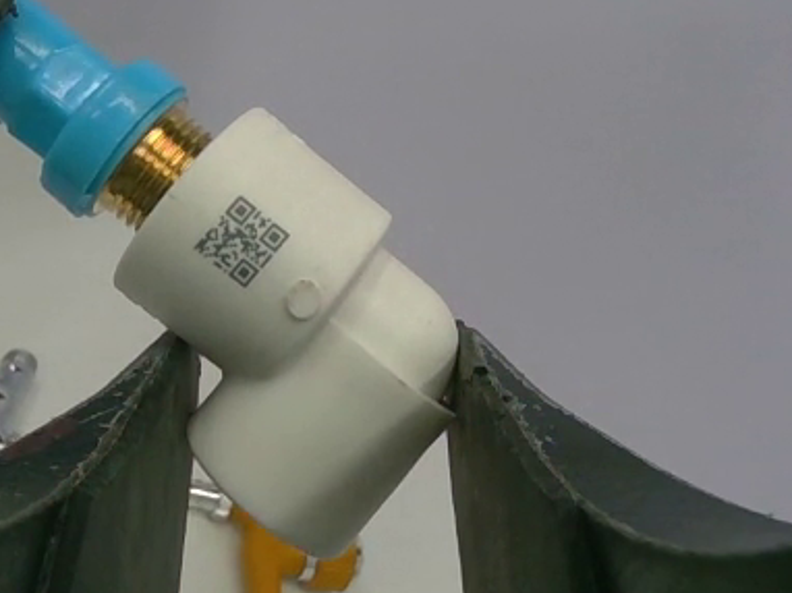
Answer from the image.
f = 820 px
For a two-finger grasp, how wide is the white elbow fitting at (x=258, y=260)? I need it in cm.
About 5.6 centimeters.
What is the distance between the camera and the white elbow fitting at (x=258, y=260)? I need it in cm.
About 11.8 centimeters.
